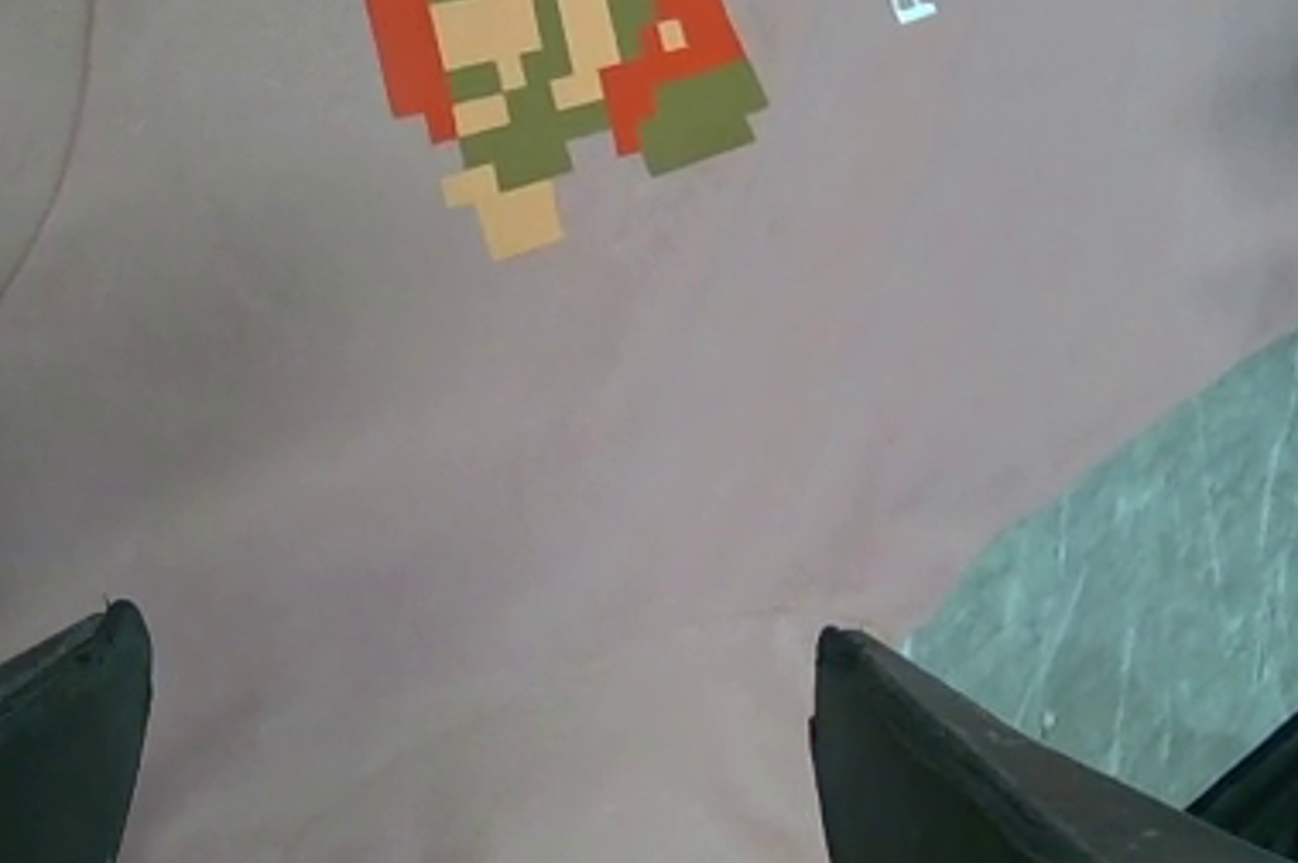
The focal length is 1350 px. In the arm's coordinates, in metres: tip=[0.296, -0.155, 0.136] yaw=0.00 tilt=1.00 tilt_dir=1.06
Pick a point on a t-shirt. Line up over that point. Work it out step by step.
T-shirt: pixel (477, 183)
Going straight down, the gripper lands at: (98, 552)
Error right in the image ≈ 0.082 m
Error up in the image ≈ 0.076 m
Image right, in the arm's axes = (cos(yaw), sin(yaw)) = (cos(0.00), sin(0.00)) = (1.000, 0.000)
Image up, in the arm's axes = (-sin(yaw), cos(yaw)) = (0.000, 1.000)
Move = error right × image right + error up × image up = 0.082 × (1.000, 0.000) + 0.076 × (0.000, 1.000) = (0.082, 0.076) m
Target = tip + move = (0.296, -0.155) + (0.082, 0.076) = (0.378, -0.079) m
Length of the move = √(0.082² + 0.076²) = 0.112 m
Lined up to begin with (within 0.02 m)? 0.112 ≥ 0.02, so no
